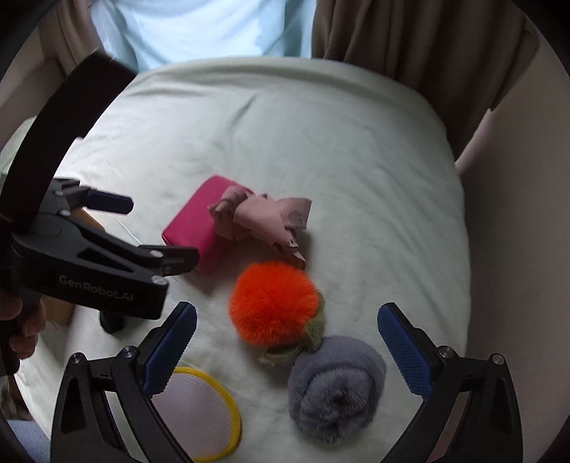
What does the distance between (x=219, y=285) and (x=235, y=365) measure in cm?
8.2

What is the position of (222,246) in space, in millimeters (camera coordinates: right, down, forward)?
(-62, 3, 210)

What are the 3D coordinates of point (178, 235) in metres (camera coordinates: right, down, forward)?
(-0.102, -0.007, 0.192)

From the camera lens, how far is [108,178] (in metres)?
0.285

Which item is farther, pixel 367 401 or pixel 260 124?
pixel 260 124

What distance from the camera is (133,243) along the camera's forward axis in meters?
0.233

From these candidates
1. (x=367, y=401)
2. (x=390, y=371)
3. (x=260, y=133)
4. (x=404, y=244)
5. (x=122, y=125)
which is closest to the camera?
(x=367, y=401)

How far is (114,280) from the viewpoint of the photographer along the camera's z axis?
3.51 inches

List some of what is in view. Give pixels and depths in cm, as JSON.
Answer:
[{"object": "pale green bed", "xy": [356, 150], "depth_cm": 29.0}, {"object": "rolled grey fluffy sock", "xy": [337, 386], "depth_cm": 11.2}, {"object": "orange pom-pom", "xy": [272, 303], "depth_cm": 14.8}]

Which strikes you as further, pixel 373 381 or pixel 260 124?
pixel 260 124

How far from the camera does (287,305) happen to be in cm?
14.6

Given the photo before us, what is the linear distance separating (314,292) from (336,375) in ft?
0.204

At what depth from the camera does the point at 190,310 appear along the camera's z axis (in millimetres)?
104

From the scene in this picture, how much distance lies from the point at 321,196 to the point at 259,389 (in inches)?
8.66

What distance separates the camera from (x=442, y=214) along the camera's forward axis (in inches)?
9.67

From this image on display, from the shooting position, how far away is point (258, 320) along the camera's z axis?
0.148 metres

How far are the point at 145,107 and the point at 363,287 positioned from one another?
586 millimetres

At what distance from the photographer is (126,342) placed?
0.594 feet
